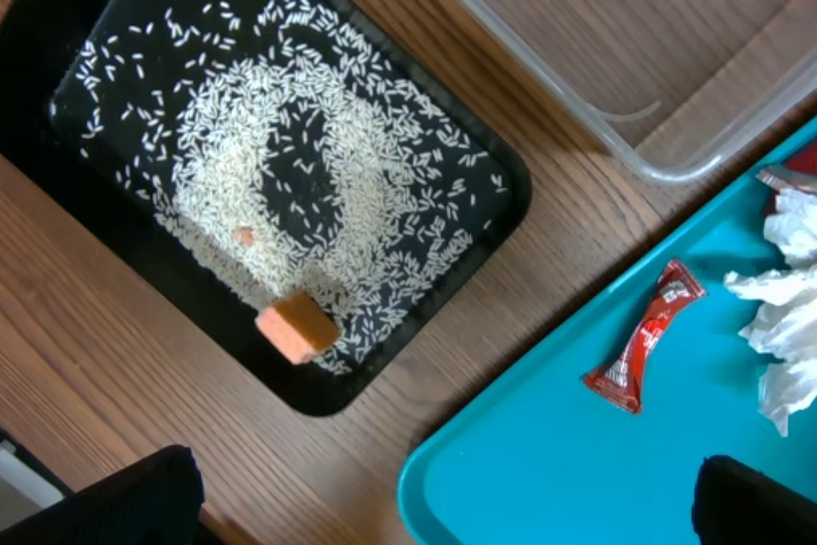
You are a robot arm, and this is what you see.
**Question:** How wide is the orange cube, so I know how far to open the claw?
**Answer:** 0.038 m.

